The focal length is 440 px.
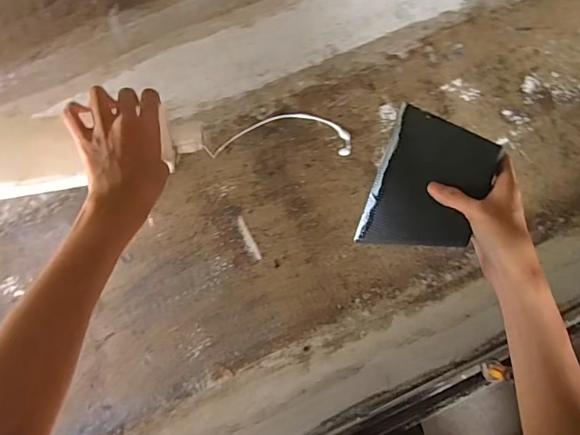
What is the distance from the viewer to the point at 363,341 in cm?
50.5

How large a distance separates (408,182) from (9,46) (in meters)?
0.564

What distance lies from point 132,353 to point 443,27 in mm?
572

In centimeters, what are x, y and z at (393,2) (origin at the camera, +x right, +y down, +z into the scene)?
(14.2, -29.5, 60.0)

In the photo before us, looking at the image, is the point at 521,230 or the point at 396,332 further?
the point at 396,332

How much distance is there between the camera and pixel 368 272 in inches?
20.63

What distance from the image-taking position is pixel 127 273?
54.2cm

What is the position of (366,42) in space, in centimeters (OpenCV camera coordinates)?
(10.4, -23.6, 59.2)

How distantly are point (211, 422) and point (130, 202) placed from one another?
10.69 inches

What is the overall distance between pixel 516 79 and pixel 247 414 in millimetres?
534

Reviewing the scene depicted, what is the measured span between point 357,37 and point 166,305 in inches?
16.68

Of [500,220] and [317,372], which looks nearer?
[500,220]

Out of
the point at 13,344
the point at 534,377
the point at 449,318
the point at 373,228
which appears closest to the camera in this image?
the point at 13,344

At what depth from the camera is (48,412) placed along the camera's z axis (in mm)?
310

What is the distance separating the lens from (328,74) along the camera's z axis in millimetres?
586

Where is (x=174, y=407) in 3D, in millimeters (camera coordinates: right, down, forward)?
(-128, 214, 506)

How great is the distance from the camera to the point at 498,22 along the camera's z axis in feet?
1.930

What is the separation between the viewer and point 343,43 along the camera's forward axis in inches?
23.41

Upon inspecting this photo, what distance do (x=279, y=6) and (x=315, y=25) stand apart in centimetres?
5.8

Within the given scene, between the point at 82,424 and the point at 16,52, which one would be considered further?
the point at 16,52

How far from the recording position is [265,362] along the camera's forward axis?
0.509 meters

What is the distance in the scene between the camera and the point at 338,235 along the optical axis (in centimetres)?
53.5

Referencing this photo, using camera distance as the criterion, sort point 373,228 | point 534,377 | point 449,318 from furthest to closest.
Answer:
point 449,318 → point 373,228 → point 534,377
